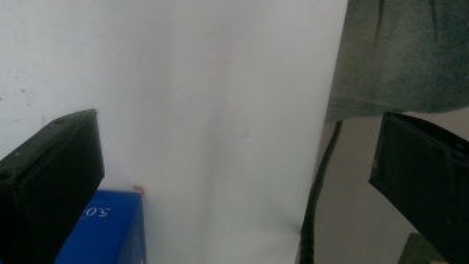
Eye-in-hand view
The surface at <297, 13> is 0.0 in above the table.
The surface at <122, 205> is 0.6 in above the table.
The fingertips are 4.5 in off the table.
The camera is 8.6 in above the table.
